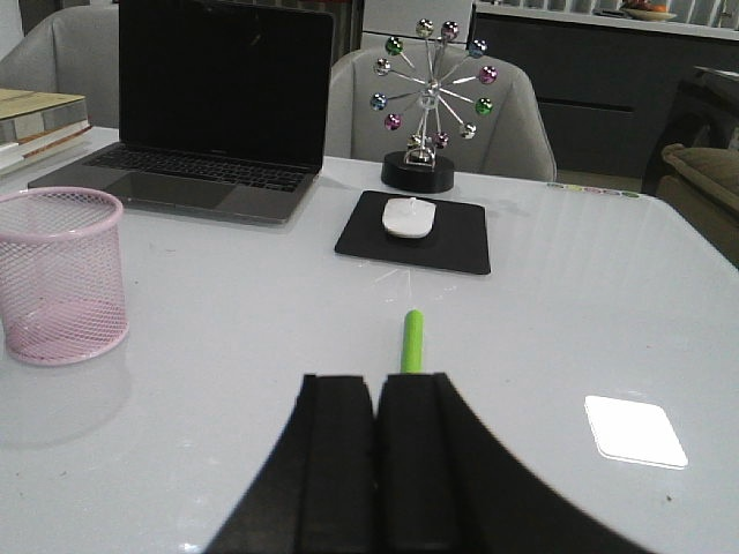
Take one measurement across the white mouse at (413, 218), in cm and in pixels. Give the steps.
True span ≈ 5.6 cm
Edges: (384, 214), (433, 221)
Apparent span = √((433 - 384)² + (221 - 214)²) = 49 px
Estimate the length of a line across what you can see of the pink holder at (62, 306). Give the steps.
True span ≈ 12.9 cm
Edges: (57, 188), (66, 362)
Apparent span = √((66 - 57)² + (362 - 188)²) = 174 px
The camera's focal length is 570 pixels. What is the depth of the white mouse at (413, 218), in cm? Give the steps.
Depth = focal length × true span / apparent span = 570 × 5.6 / 49 = 65.1 cm
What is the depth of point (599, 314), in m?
0.527
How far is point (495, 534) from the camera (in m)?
0.071
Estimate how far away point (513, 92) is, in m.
0.992
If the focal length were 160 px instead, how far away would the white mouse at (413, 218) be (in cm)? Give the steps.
Depth = focal length × true span / apparent span = 160 × 5.6 / 49 = 18.3 cm
